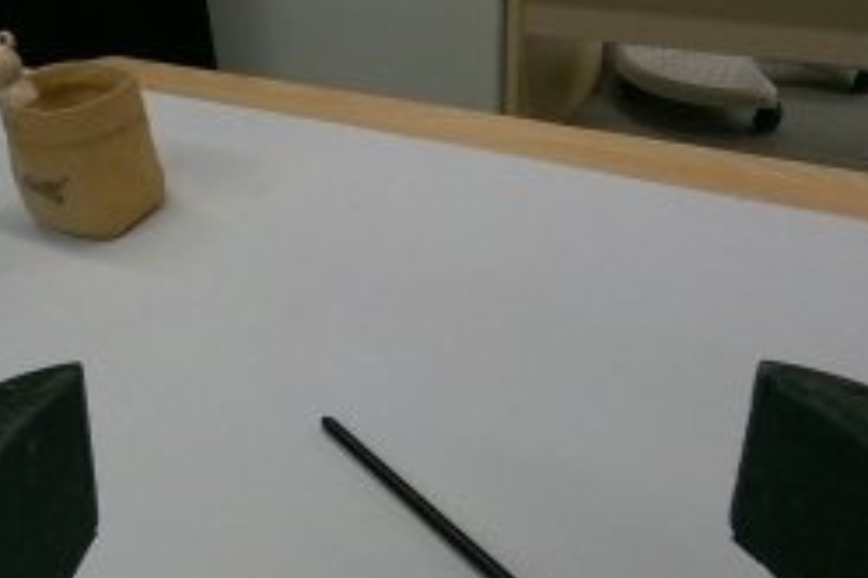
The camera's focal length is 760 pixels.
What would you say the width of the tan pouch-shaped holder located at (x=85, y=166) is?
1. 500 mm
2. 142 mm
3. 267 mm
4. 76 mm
4

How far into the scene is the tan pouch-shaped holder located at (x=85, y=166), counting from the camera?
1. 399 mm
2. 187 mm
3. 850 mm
1

